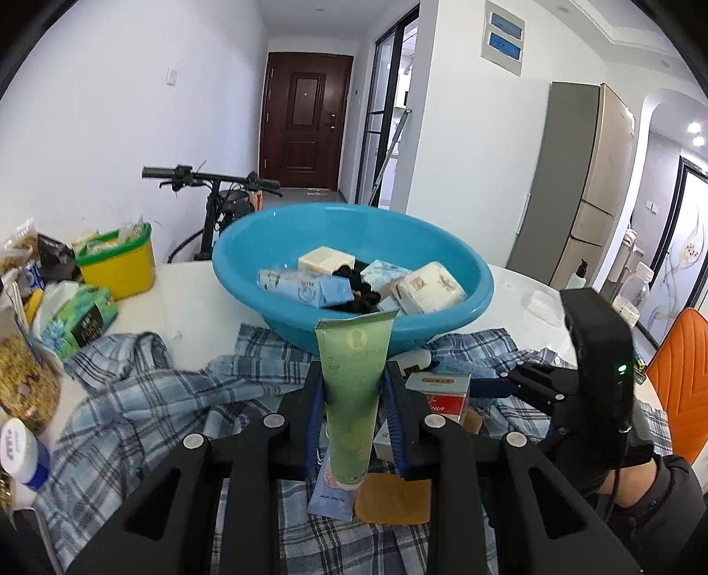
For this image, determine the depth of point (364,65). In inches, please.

Point (364,65) is at a depth of 94.1 inches.

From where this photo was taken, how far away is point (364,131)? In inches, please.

Point (364,131) appears at a camera distance of 105.9 inches.

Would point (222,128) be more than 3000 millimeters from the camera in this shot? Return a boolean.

False

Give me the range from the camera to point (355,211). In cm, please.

Point (355,211) lies at roughly 46.9 centimeters from the camera.

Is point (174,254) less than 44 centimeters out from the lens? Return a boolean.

False

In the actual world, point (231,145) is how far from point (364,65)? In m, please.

Measured in 3D, the distance from point (231,145) to point (364,65) is 1.951 meters.

